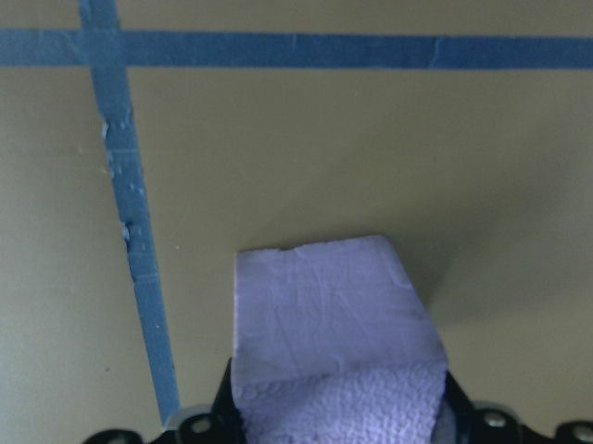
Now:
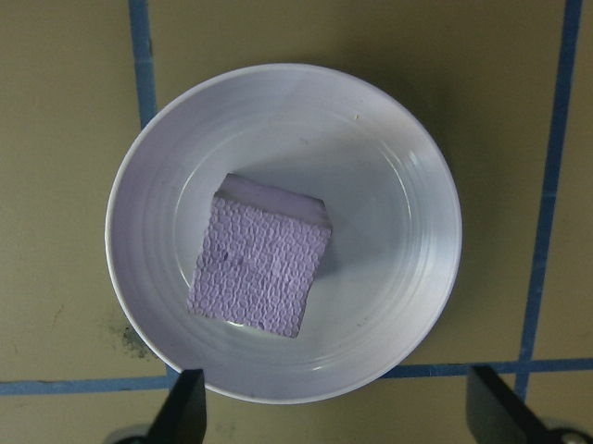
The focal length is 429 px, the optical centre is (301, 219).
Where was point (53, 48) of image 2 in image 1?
out of view
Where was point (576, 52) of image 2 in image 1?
out of view
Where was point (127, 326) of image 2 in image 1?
out of view
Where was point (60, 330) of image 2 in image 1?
out of view
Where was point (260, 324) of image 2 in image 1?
out of view
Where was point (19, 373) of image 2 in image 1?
out of view
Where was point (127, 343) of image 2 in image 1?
out of view
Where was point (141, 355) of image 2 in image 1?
out of view
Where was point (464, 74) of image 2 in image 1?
out of view
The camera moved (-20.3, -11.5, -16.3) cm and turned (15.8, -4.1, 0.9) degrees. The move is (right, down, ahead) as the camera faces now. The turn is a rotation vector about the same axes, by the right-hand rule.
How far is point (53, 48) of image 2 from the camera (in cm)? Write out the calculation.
Same point in image 1: out of view, so can't triangulate
Depth by eye ≈ 22.8 cm
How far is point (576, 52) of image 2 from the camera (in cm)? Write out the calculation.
Same point in image 1: out of view, so can't triangulate
Depth by eye ≈ 24.4 cm
